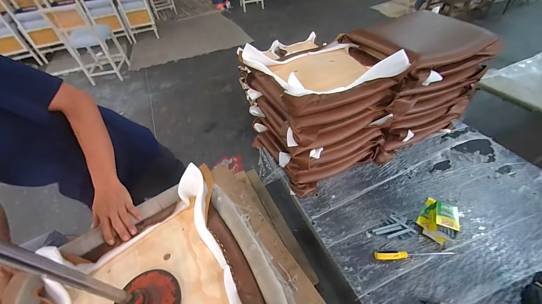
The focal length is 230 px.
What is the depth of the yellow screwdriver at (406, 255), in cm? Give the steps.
Opposite edges: (374, 254), (454, 254)
True size across the line of sight: about 29.7 cm
Apparent size = 454 - 374 = 80 px
Distance from the camera = focal length * true size / apparent size = 230 * 29.7 / 80 = 85.4 cm
